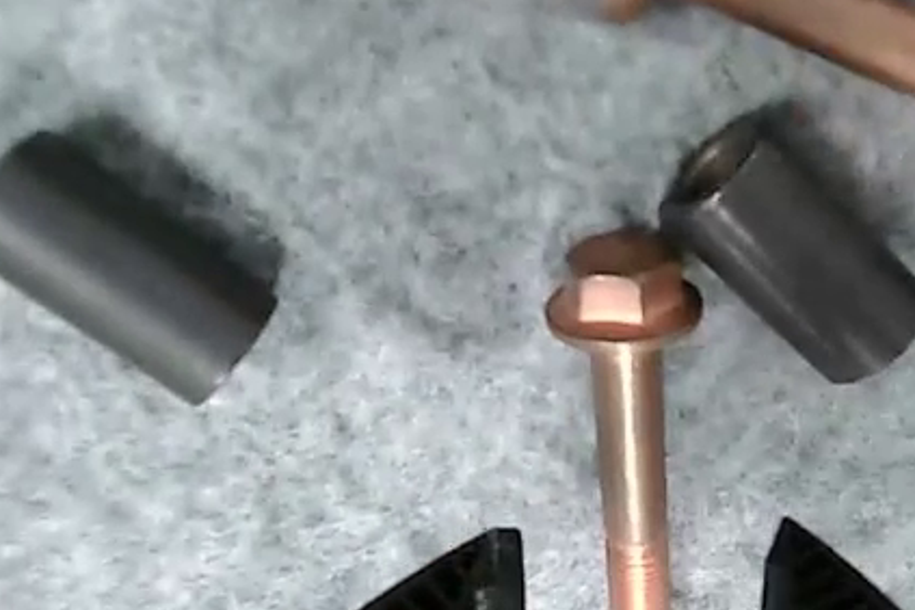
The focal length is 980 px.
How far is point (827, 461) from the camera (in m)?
0.151
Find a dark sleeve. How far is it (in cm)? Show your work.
Location: (797, 254)
Endpoints: (699, 145), (884, 368)
Span in the image = √((884 - 699)² + (368 - 145)²) = 290 px
Real span ≈ 3.8 cm
Depth = focal length · real span / span in the image = 980 · 3.8 / 290 = 12.8 cm
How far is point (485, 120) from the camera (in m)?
0.123
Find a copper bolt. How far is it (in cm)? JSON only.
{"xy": [632, 461], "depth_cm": 13.5}
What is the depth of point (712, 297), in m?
0.137
